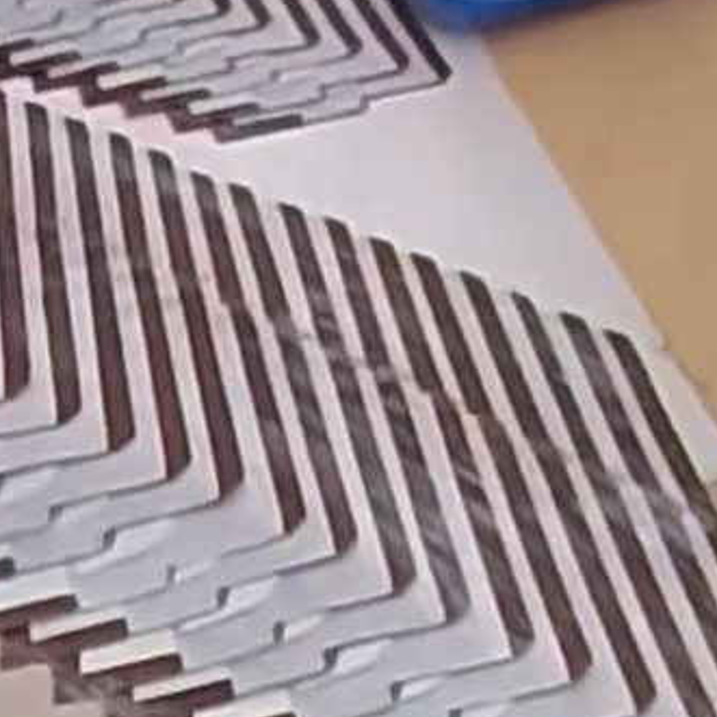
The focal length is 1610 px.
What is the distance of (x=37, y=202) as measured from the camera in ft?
2.421

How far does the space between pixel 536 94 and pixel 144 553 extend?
0.381 m

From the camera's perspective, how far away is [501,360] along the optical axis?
66.0cm

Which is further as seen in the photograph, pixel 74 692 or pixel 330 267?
pixel 330 267

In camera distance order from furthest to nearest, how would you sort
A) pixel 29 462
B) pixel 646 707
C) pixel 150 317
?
pixel 150 317 > pixel 29 462 > pixel 646 707

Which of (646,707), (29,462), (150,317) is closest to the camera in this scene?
(646,707)

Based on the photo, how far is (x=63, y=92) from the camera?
0.805 metres

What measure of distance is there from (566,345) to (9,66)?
0.343m

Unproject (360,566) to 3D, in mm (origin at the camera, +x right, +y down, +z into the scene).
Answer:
(1, 73, 580)

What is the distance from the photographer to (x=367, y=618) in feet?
1.852

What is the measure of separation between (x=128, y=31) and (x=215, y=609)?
369mm

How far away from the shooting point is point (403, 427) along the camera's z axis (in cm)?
62.7

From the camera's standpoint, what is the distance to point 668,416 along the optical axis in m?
0.654

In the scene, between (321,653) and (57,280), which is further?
(57,280)

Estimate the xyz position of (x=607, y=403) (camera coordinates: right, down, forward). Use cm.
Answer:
(10.1, 1.9, 65.4)

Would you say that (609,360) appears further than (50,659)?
Yes

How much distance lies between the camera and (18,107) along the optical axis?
0.807 m

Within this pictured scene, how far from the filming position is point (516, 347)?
667 millimetres

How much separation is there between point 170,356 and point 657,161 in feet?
0.977

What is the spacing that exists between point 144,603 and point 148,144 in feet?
0.940

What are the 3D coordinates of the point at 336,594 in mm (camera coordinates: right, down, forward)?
(-7, 81, 572)

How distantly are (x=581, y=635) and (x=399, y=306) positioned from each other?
0.188m

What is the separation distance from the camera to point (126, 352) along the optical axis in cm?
67.1
